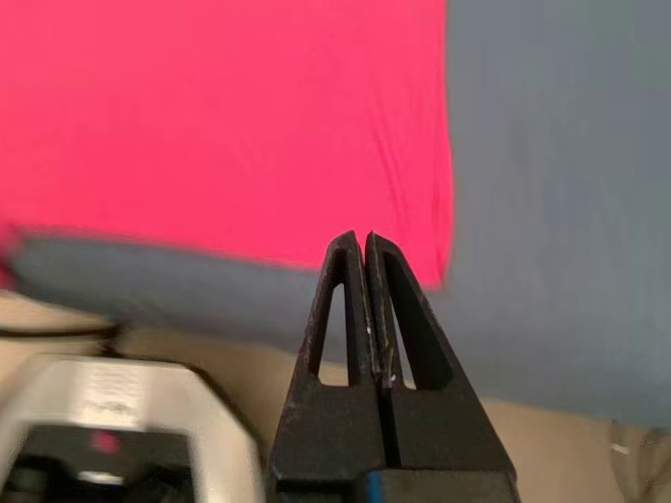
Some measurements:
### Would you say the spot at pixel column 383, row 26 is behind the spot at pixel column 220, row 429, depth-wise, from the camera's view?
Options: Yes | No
No

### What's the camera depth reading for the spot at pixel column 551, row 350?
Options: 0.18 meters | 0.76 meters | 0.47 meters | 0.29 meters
0.47 meters

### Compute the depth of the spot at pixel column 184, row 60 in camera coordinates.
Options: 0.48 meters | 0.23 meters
0.48 meters

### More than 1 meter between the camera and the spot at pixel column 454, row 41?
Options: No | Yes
No

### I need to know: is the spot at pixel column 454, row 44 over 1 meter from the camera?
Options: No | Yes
No

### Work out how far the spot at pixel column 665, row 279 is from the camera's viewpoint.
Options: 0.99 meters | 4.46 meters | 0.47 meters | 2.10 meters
0.47 meters

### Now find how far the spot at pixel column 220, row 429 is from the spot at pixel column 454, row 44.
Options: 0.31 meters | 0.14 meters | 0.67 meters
0.67 meters

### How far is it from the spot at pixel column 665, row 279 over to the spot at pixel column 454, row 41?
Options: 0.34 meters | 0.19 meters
0.34 meters

